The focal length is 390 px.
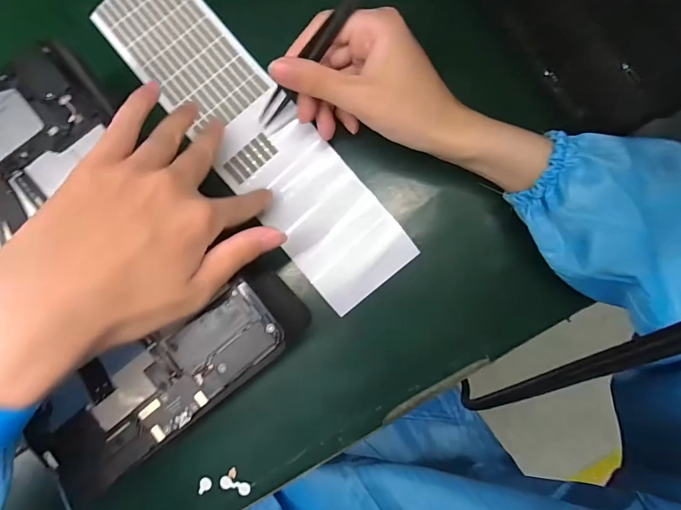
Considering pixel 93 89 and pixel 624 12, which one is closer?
pixel 93 89

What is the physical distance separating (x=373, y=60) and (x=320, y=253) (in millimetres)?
142

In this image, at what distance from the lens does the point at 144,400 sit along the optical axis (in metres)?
0.224

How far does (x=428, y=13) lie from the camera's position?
1.184 ft

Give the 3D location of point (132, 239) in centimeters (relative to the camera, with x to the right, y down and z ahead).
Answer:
(-9.4, -0.7, 16.9)

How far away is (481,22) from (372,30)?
0.510 feet

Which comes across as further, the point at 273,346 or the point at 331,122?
the point at 331,122

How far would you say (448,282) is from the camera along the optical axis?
0.316 m

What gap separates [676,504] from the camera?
0.197 metres

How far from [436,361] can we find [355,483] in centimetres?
10.5

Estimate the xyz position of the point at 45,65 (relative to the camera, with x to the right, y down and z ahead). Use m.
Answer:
(-0.182, -0.117, 0.224)

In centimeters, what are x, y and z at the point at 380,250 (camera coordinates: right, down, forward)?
(3.1, -0.4, 30.3)

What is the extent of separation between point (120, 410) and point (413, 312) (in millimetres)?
213

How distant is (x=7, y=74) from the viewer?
0.735ft

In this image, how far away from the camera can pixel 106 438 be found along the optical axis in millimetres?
223

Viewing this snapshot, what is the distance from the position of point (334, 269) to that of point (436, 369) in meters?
0.112

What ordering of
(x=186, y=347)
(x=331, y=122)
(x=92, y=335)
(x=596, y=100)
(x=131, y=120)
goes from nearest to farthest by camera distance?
(x=92, y=335)
(x=131, y=120)
(x=186, y=347)
(x=331, y=122)
(x=596, y=100)

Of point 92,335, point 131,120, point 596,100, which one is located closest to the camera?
point 92,335

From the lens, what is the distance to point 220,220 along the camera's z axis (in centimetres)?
21.1

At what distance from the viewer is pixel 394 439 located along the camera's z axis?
0.425m

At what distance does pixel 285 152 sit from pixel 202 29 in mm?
129

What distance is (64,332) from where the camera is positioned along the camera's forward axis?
0.152 m

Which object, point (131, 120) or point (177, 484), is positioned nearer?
point (131, 120)
